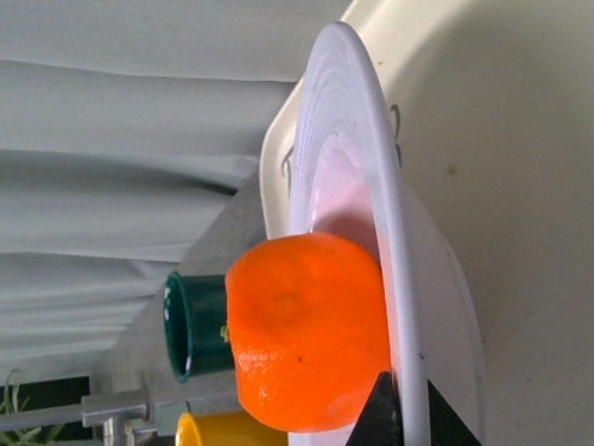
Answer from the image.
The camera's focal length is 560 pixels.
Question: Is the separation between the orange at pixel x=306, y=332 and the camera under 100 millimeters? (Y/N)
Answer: N.

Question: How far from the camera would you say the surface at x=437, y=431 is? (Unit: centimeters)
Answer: 7.8 centimeters.

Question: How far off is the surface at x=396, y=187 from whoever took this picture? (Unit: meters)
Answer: 0.082 meters.

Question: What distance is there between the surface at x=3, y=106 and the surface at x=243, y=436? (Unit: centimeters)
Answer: 22.7 centimeters.

